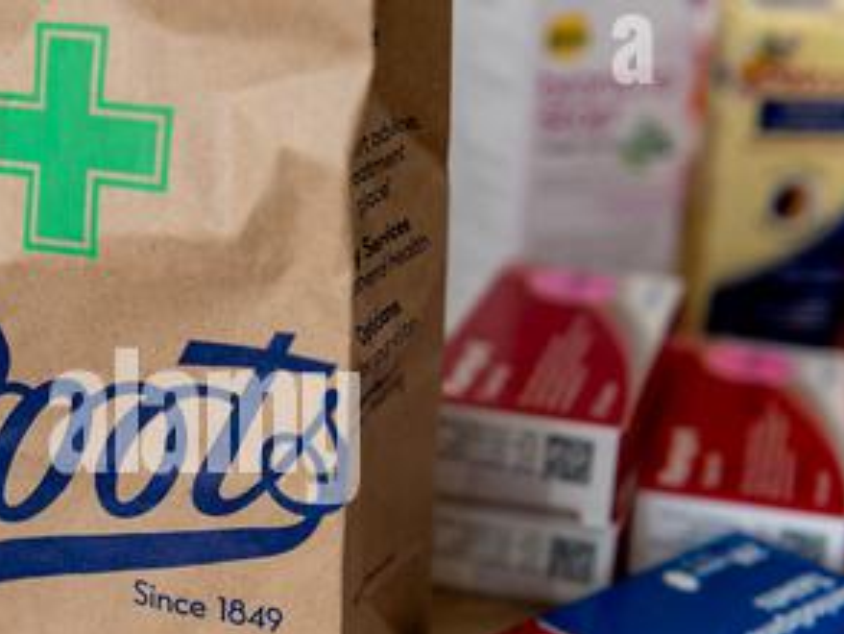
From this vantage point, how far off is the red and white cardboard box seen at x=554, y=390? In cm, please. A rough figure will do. 55 centimetres
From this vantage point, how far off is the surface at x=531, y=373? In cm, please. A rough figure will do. 56 centimetres
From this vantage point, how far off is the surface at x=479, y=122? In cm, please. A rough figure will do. 65 centimetres
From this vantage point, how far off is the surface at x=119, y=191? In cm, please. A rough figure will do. 44 centimetres
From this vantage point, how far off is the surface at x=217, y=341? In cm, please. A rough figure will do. 44 centimetres
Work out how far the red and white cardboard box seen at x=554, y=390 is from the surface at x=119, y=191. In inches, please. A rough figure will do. 6 inches
